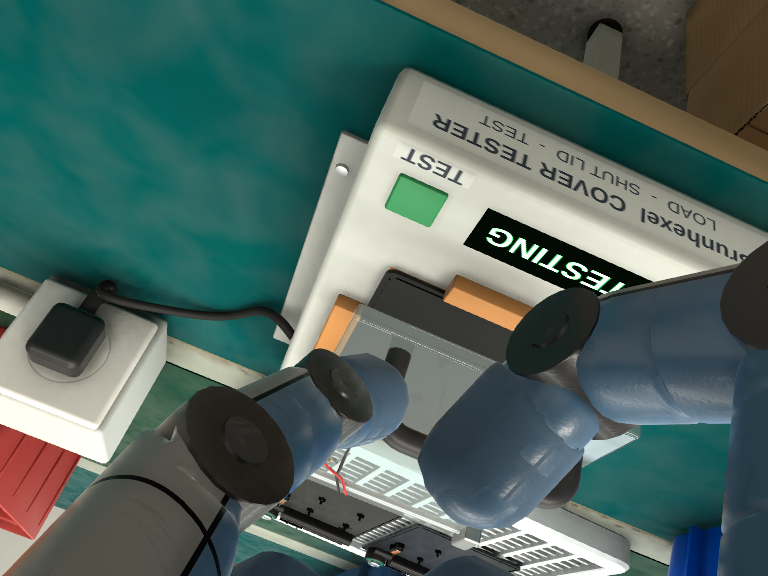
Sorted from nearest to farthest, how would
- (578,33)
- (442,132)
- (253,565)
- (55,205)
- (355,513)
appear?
(253,565)
(442,132)
(55,205)
(355,513)
(578,33)

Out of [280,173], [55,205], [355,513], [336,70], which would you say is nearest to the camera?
[336,70]

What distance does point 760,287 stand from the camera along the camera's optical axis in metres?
0.07

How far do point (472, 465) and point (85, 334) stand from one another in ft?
1.25

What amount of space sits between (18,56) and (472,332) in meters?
0.25

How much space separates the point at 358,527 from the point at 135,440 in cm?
61.5

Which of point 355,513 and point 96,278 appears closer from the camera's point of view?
point 96,278

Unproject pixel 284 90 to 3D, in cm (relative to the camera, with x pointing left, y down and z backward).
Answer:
(4.2, -8.4, -27.0)

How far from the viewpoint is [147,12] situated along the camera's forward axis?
0.26 m

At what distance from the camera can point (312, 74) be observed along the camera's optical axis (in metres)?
0.26

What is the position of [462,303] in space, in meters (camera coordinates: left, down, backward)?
(-0.034, 0.007, -0.271)

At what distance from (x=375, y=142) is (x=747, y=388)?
181 millimetres

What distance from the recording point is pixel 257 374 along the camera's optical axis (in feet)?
1.63

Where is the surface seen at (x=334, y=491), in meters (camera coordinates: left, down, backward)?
(0.045, 0.187, -0.581)

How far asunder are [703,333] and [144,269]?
401 mm

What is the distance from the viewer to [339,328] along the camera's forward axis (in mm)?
315

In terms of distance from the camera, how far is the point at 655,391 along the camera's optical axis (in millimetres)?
75

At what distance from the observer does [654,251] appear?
0.754 feet

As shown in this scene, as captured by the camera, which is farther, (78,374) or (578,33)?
(578,33)

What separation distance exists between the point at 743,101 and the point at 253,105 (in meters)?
0.55

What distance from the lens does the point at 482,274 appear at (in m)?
0.27

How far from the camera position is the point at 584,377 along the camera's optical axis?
83 millimetres

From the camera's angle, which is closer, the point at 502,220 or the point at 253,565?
the point at 253,565
